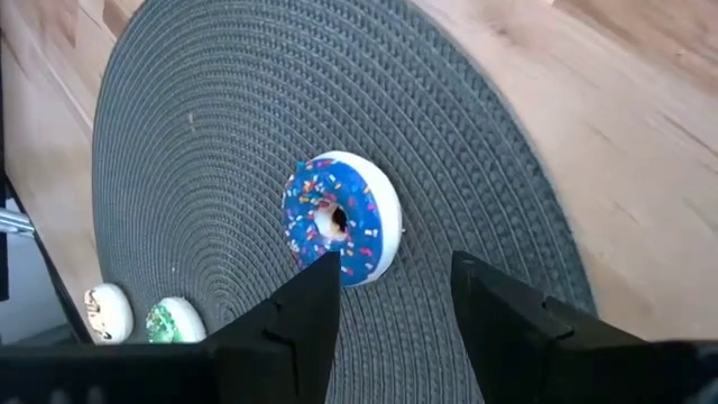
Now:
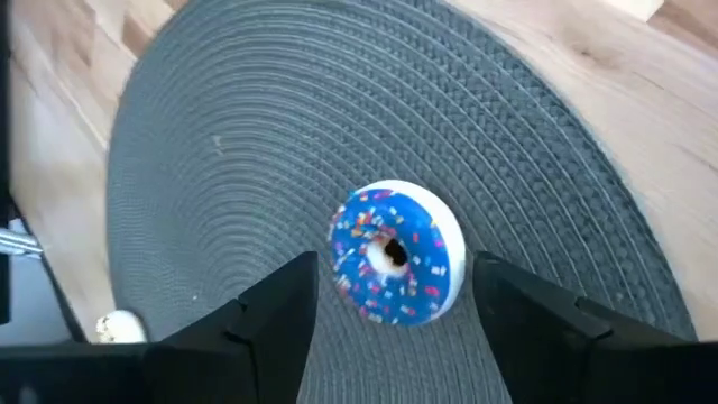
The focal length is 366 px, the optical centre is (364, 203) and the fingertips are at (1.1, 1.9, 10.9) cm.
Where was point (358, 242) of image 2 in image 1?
[306, 209]
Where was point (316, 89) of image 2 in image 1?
[276, 67]
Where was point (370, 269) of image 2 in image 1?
[317, 234]
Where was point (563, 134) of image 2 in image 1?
[483, 107]
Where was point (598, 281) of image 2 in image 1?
[513, 242]
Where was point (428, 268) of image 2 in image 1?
[362, 230]
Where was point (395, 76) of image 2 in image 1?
[343, 55]
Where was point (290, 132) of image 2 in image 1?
[254, 109]
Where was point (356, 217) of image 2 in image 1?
[302, 184]
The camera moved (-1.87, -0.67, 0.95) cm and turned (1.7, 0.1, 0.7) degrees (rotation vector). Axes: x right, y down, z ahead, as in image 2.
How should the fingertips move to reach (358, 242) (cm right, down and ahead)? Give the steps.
Same point in image 1: (306, 209)
Lens distortion: small
Without the rotation = (306, 209) rotated by (-1.7, -0.1, -0.7) degrees = (305, 221)
Parallax in x = 305 - 358 = -53 px
Pixels from centre = 305 - 364 = -59 px
Depth = (focal length × move right - pixels from centre × move ahead) / parallax = (366 × (-1.87) - (-59) × 0.95) / (-53) = (-684.42 - (-56.05)) / (-53) = -628.37 / (-53) = 11.9 cm
Right of the camera = (x - centre x) × depth / focal length = (358 - 364) × 11.9 / 366 = -0.2 cm
Down from the camera = (y - centre y) × depth / focal length = (242 - 203) × 11.9 / 366 = 1.3 cm
From the fingertips = (right, down, depth) - fingertips = (-0.2, 1.3, 11.9) - (1.1, 1.9, 10.9) = (-1.3, -0.6, 1.0) cm
Between the fingers? maybe
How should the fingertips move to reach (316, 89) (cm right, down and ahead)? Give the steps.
Same point in image 1: (276, 67)
Lens distortion: small
Without the rotation = (276, 67) rotated by (-1.7, -0.1, -0.7) degrees = (275, 80)
Parallax in x = 275 - 316 = -41 px
Pixels from centre = 275 - 364 = -89 px
Depth = (focal length × move right - pixels from centre × move ahead) / parallax = (366 × (-1.87) - (-89) × 0.95) / (-41) = (-684.42 - (-84.55)) / (-41) = -599.87 / (-41) = 14.6 cm
Right of the camera = (x - centre x) × depth / focal length = (316 - 364) × 14.6 / 366 = -1.9 cm
Down from the camera = (y - centre y) × depth / focal length = (89 - 203) × 14.6 / 366 = -4.5 cm
From the fingertips = (right, down, depth) - fingertips = (-1.9, -4.5, 14.6) - (1.1, 1.9, 10.9) = (-3.0, -6.4, 3.7) cm
Between the fingers? no
